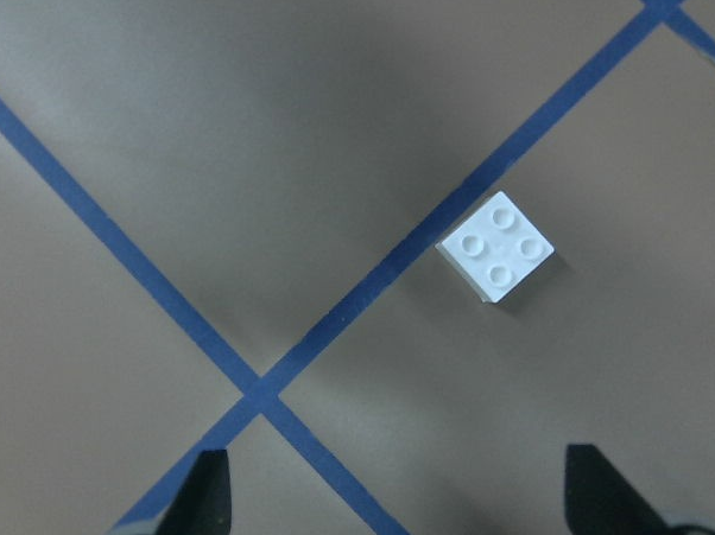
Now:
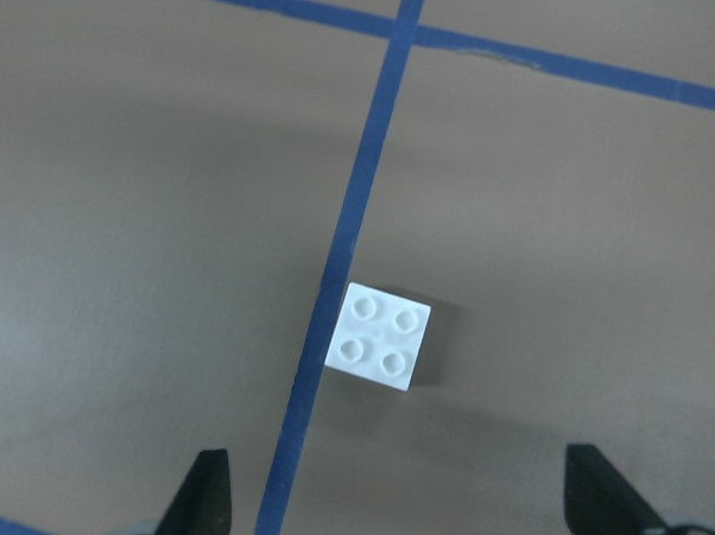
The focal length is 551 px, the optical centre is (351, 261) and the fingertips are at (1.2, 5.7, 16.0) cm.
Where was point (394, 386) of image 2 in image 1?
[488, 294]
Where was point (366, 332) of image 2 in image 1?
[491, 238]
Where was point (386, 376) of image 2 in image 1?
[488, 281]
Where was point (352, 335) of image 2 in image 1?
[478, 233]
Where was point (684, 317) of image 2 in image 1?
out of view
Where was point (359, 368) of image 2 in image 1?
[467, 262]
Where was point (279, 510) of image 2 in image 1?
[326, 339]
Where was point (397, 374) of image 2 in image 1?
[497, 285]
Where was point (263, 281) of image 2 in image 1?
[417, 150]
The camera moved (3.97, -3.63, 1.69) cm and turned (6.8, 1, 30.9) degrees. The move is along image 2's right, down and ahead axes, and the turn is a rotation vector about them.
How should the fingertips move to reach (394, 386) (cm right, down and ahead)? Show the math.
Match in image 1: (488, 294)
Lens distortion: small
With the camera's turn undone = (488, 294) rotated by (-6.8, -1, -30.9) degrees = (494, 284)
Parallax in y = 284 - 386 = -102 px
Pixels from centre = 284 - 261 = 23 px
Depth = (focal length * move down - pixels from centre * move ahead) / parallax = (551 * (-3.63) - 23 * 1.69) / (-102) = (-2000.13 - 38.87) / (-102) = -2039 / (-102) = 20.0 cm
Right of the camera = (x - centre x) * depth / focal length = (394 - 351) * 20.0 / 551 = 1.6 cm
Down from the camera = (y - centre y) * depth / focal length = (386 - 261) * 20.0 / 551 = 4.5 cm
From the fingertips = (right, down, depth) - fingertips = (1.6, 4.5, 20.0) - (1.2, 5.7, 16.0) = (0.4, -1.2, 4.0) cm
Between the fingers? no
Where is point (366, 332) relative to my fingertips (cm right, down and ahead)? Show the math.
Match in image 1: (491, 238)
Lens distortion: small
With the camera's turn undone = (491, 238) rotated by (-6.8, -1, -30.9) degrees = (466, 235)
Parallax in x = 466 - 366 = 100 px
Pixels from centre = 466 - 351 = 115 px
Depth = (focal length * move right - pixels from centre * move ahead) / parallax = (551 * 3.97 - 115 * 1.69) / 100 = (2187.47 - 194.35) / 100 = 1993.12 / 100 = 19.9 cm
Right of the camera = (x - centre x) * depth / focal length = (366 - 351) * 19.9 / 551 = 0.5 cm
Down from the camera = (y - centre y) * depth / focal length = (332 - 261) * 19.9 / 551 = 2.6 cm
From the fingertips = (right, down, depth) - fingertips = (0.5, 2.6, 19.9) - (1.2, 5.7, 16.0) = (-0.7, -3.1, 3.9) cm
Between the fingers? no
